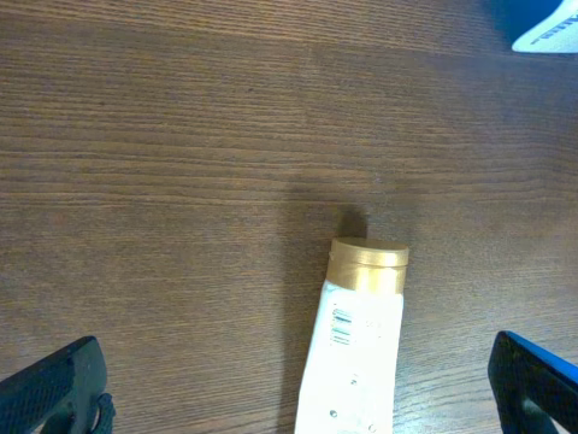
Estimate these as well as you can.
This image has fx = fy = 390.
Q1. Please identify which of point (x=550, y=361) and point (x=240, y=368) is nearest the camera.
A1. Pretty sure it's point (x=550, y=361).

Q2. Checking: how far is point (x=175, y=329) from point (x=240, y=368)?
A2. Looks like 50 mm.

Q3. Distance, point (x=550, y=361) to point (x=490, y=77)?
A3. Roughly 265 mm in a straight line.

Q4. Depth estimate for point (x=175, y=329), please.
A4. That's 246 mm.

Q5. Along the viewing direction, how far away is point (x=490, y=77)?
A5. Around 285 mm.

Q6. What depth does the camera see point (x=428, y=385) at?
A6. Point (x=428, y=385) sits about 291 mm away.

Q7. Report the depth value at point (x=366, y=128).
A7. 265 mm from the camera.

